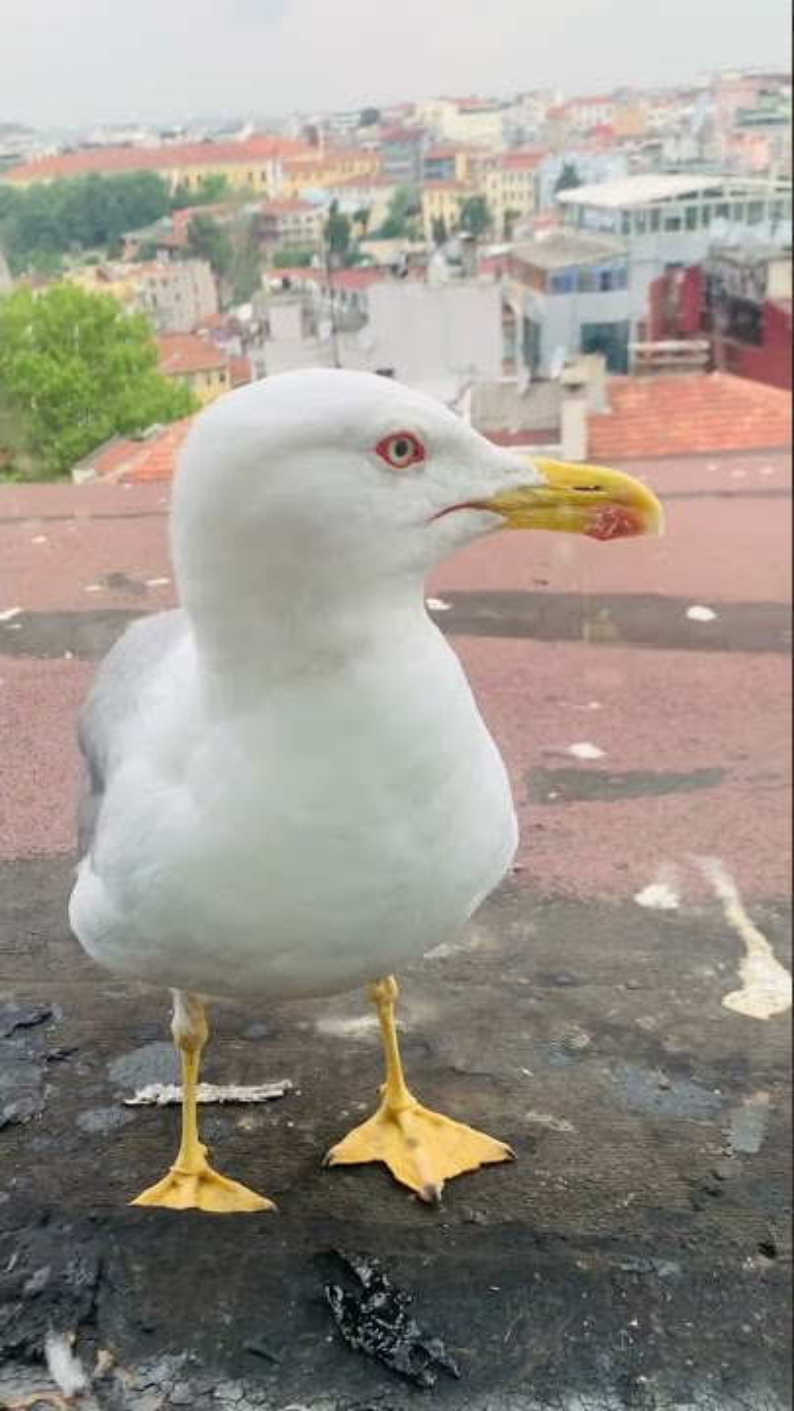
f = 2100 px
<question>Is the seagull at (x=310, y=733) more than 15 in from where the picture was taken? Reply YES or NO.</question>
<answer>YES.</answer>
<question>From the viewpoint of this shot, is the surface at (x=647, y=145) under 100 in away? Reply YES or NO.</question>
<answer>YES.</answer>
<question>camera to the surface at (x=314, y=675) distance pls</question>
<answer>34.4 in.</answer>
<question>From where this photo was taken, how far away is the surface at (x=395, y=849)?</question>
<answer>35.4 in.</answer>
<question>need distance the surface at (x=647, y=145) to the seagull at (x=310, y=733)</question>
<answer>22.7 in.</answer>
